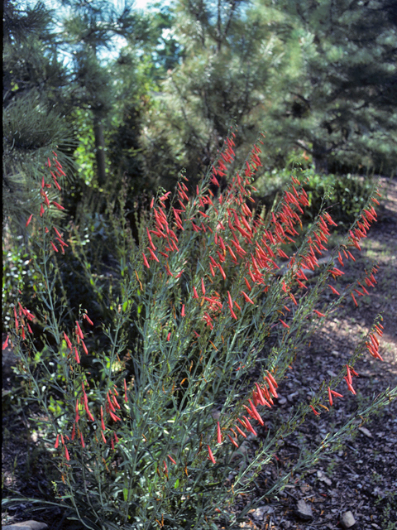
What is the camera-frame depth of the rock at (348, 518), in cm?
202.1
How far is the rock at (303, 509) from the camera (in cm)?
209.8
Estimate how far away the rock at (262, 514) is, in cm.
210.5
